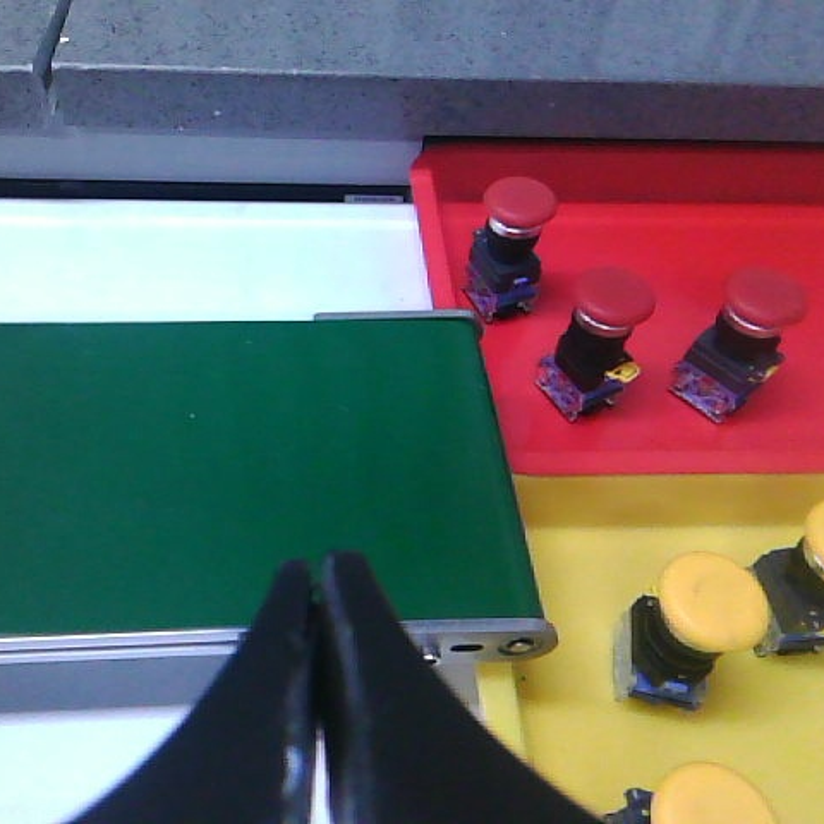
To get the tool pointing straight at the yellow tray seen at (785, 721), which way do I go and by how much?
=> Right 187 millimeters, down 177 millimeters.
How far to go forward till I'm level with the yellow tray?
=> ~182 millimeters.
